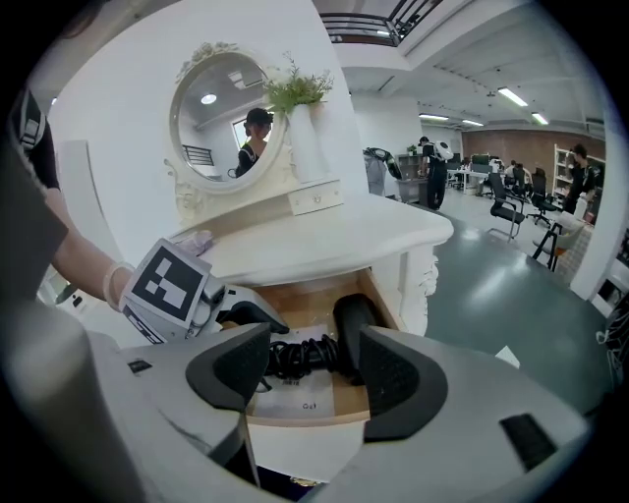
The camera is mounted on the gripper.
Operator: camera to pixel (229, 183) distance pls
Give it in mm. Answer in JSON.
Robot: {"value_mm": 504}
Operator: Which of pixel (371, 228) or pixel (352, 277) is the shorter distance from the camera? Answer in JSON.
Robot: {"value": "pixel (371, 228)"}
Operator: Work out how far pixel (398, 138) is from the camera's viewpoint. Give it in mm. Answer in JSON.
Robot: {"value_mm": 2486}
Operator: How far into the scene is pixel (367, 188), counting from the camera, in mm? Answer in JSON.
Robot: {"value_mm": 581}
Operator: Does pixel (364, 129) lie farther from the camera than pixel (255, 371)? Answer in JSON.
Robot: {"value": true}
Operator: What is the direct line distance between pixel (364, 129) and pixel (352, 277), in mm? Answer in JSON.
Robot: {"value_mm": 3432}
